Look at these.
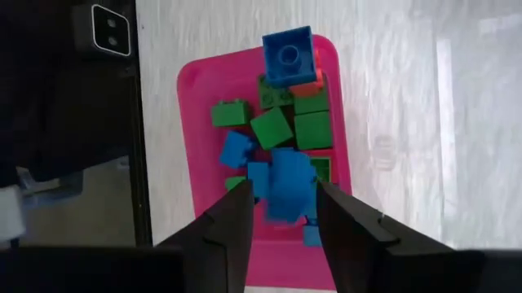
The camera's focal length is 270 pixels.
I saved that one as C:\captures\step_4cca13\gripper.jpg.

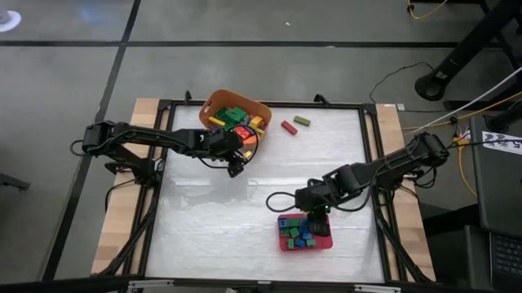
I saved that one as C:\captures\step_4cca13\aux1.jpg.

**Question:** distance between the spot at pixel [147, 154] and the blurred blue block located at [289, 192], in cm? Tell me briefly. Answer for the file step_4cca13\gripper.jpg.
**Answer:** About 19.3 cm apart.

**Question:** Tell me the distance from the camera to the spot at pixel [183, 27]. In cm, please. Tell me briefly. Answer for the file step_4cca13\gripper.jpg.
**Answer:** Maybe 28.8 cm.

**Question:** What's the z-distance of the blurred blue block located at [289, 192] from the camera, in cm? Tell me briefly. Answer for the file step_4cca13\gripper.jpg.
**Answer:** Roughly 21.3 cm.

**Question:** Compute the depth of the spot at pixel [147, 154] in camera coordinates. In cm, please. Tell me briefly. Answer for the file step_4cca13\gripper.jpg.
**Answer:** Close to 31.9 cm.

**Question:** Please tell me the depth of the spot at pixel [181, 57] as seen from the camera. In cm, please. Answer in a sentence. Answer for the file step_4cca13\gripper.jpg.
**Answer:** The camera is 29.3 cm from the spot at pixel [181, 57].

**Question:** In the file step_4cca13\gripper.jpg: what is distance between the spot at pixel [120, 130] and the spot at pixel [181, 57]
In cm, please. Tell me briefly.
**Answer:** 12.1 cm

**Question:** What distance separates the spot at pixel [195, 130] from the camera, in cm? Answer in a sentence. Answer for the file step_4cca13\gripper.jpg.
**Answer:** It's roughly 25.8 cm from the lens.

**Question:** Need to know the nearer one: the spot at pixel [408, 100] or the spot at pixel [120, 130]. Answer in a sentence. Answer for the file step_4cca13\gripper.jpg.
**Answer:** Pretty sure it's the spot at pixel [408, 100].

